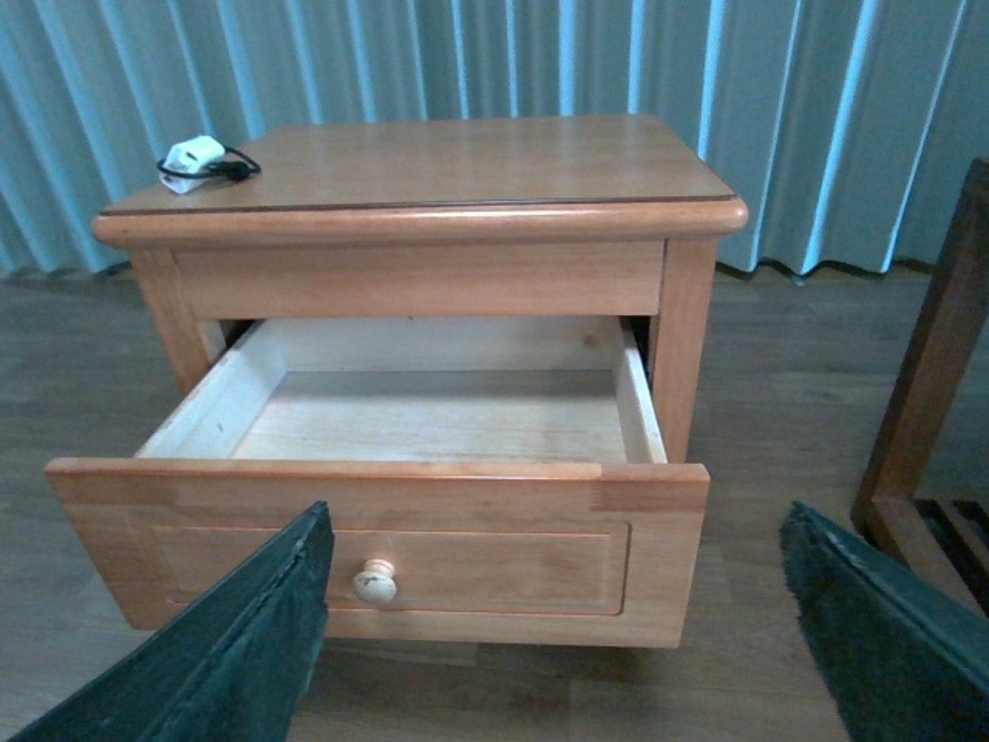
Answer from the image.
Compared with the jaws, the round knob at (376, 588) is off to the left.
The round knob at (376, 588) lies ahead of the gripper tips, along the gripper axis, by 16.5 cm.
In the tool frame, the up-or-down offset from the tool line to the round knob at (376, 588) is 20.6 cm down.
